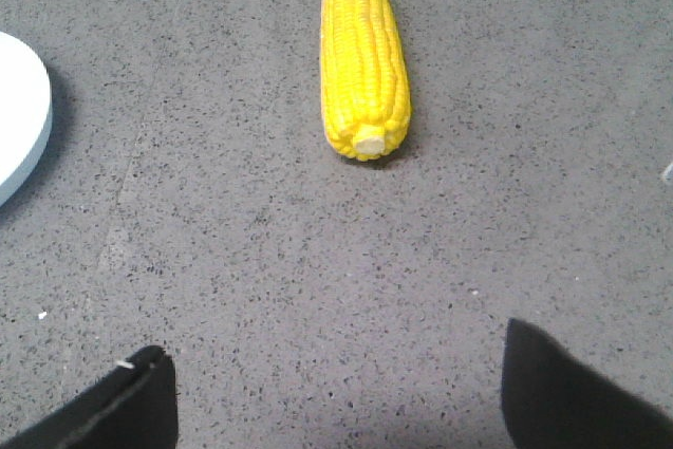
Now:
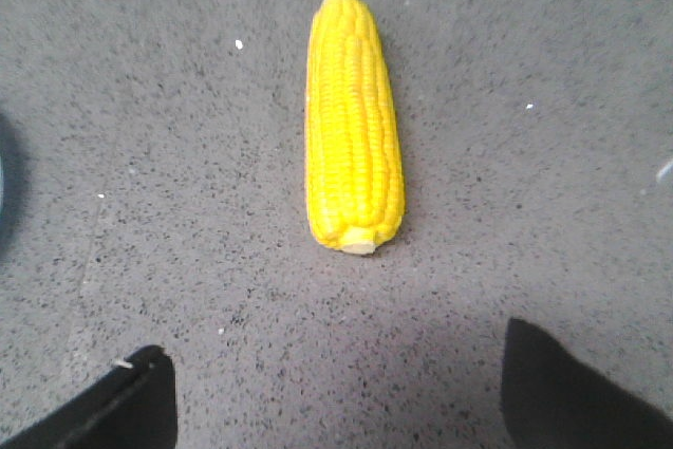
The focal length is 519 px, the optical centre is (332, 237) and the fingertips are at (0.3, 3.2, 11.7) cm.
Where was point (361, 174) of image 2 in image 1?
[371, 77]
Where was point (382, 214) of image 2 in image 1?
[391, 109]
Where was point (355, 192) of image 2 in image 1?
[365, 91]
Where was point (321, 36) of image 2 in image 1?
out of view
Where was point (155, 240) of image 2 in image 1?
[186, 159]
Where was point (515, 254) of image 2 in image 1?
[515, 163]
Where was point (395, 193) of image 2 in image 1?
[402, 93]
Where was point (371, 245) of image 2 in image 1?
[381, 143]
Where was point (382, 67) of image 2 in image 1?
[387, 4]
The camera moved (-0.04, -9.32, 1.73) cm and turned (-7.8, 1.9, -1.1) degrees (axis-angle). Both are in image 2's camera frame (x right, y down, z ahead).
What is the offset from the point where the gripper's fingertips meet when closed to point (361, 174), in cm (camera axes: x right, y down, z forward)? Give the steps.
Same point in image 1: (371, 77)
Lens distortion: small
Without the rotation = (371, 77) rotated by (7.8, -1.9, 1.1) degrees = (359, -3)
Disparity in y = -3 - 174 = -177 px
Pixels from centre = -3 - 237 = -240 px
Depth = (focal length * move down - pixels from centre * move ahead) / disparity = (519 * (-9.32) - (-240) * 1.73) / (-177) = (-4837.08 - (-415.2)) / (-177) = -4421.88 / (-177) = 25.0 cm
Right of the camera = (x - centre x) * depth / focal length = (361 - 332) * 25.0 / 519 = 1.4 cm
Down from the camera = (y - centre y) * depth / focal length = (174 - 237) * 25.0 / 519 = -3.0 cm
From the fingertips = (right, down, depth) - fingertips = (1.4, -3.0, 25.0) - (0.3, 3.2, 11.7) = (1.1, -6.2, 13.3) cm
Is that point where the fingertips would close? no
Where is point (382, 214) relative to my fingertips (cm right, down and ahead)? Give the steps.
Same point in image 1: (391, 109)
Lens distortion: small
Without the rotation = (391, 109) rotated by (7.8, -1.9, 1.1) degrees = (379, 33)
Disparity in y = 33 - 214 = -181 px
Pixels from centre = 33 - 237 = -204 px
Depth = (focal length * move down - pixels from centre * move ahead) / disparity = (519 * (-9.32) - (-204) * 1.73) / (-181) = (-4837.08 - (-352.92)) / (-181) = -4484.16 / (-181) = 24.8 cm
Right of the camera = (x - centre x) * depth / focal length = (382 - 332) * 24.8 / 519 = 2.4 cm
Down from the camera = (y - centre y) * depth / focal length = (214 - 237) * 24.8 / 519 = -1.1 cm
From the fingertips = (right, down, depth) - fingertips = (2.4, -1.1, 24.8) - (0.3, 3.2, 11.7) = (2.1, -4.3, 13.1) cm
Is that point where the fingertips would close? no
